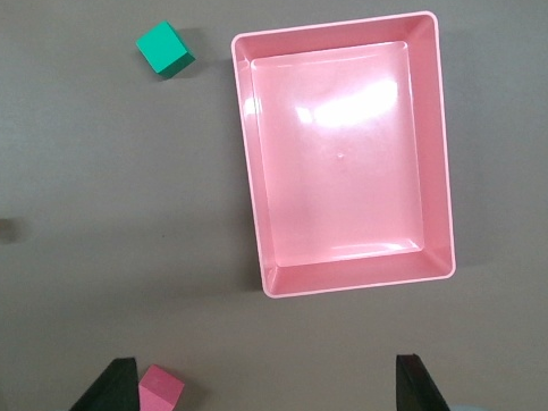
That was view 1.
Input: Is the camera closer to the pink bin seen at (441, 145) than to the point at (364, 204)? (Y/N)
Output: Y
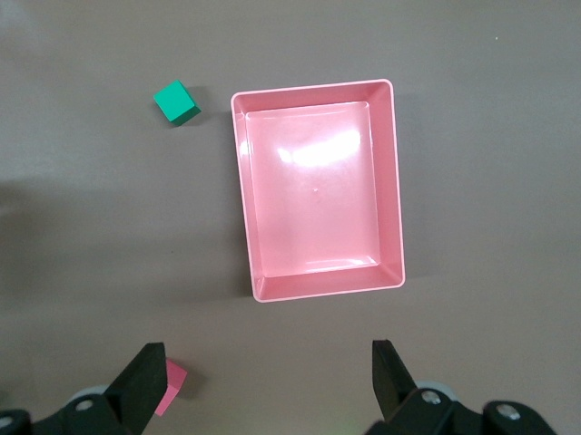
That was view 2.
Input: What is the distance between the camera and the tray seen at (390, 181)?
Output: 56.4 centimetres
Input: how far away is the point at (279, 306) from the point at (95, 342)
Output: 35.0 centimetres
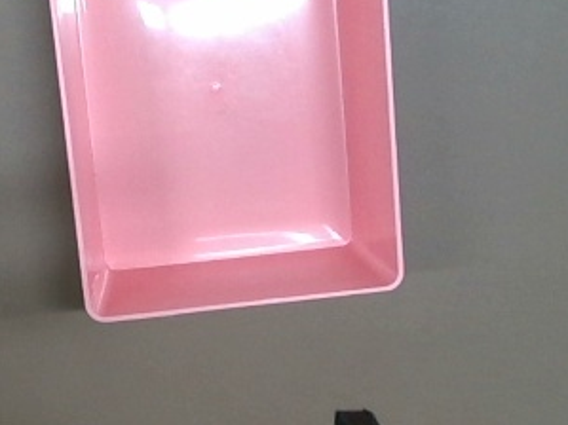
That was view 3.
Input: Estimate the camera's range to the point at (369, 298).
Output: 68.4 centimetres
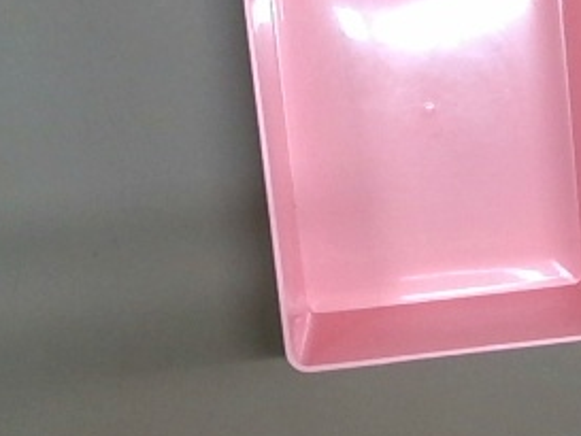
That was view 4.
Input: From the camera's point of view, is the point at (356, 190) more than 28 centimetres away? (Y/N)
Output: Y
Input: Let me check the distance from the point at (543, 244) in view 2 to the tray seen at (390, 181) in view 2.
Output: 34.5 centimetres
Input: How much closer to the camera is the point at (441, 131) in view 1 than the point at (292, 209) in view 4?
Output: 11.0 centimetres
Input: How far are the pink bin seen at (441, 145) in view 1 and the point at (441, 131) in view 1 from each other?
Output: 1.8 centimetres
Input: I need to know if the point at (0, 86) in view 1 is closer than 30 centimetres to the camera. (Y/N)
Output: N
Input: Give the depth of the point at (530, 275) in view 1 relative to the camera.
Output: 62.4 centimetres
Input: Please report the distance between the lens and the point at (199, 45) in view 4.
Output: 62.1 centimetres
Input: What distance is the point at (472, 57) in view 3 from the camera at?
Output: 65.4 centimetres
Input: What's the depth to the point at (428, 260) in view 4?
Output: 64.0 centimetres
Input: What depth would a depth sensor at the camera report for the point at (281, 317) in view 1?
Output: 65.8 centimetres
